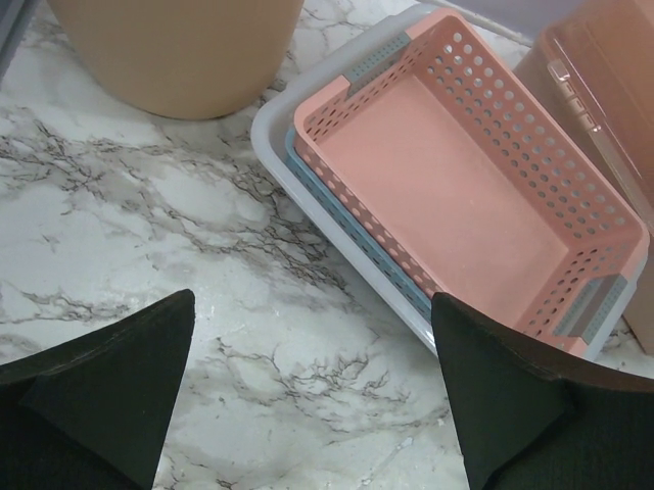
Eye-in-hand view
**Question:** The spot at 105,342 and the spot at 72,60: distance? I need it in m.
**Answer:** 0.414 m.

**Question:** The spot at 453,348 and the spot at 337,384: distance? I need it in m.
**Answer:** 0.286 m.

**Question:** The spot at 134,86 and the spot at 80,67: distance? I need it in m.
**Answer:** 0.091 m.

**Question:** Quick one: the spot at 80,67 nearer the lens than the spot at 453,348?
**Answer:** Nope.

**Question:** From the camera, how far is the spot at 382,308? I need it in m.
**Answer:** 0.420 m.

**Question:** the spot at 105,342 further from lens than the spot at 337,384
**Answer:** Nope.

**Question:** distance from camera to the spot at 134,86? I need it in m.
**Answer:** 0.350 m.

**Question:** Depth of the spot at 72,60 from the viewer? I need it in m.
**Answer:** 0.390 m.

